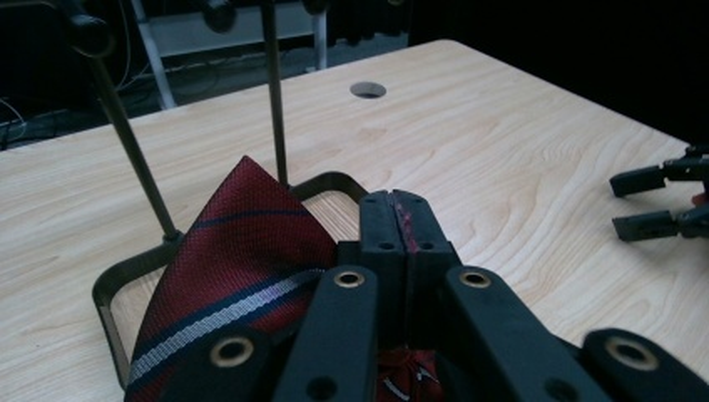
Q1. From where this photo was taken, how far away is the surface at (574, 104)? Give it in cm.
A1. The depth is 49.6 centimetres.

Q2. What's the z-distance of the surface at (397, 293) from the camera? Give it in cm.
A2. Depth: 8.5 centimetres.

Q3. Would the surface at (71, 310) be more than 60 centimetres from the camera in this shot? Reply YES or NO.
A3. NO

Q4. How far are the surface at (574, 104) and the surface at (604, 280) from each other? Give it in cm.
A4. About 30.6 centimetres apart.

Q5. How far does the surface at (56, 215) sit from the surface at (71, 310)? Give it in cm.
A5. Best guess: 10.6 centimetres.

Q6. From the camera, how far is the surface at (604, 280)? Give it in cm.
A6. That's 28.5 centimetres.

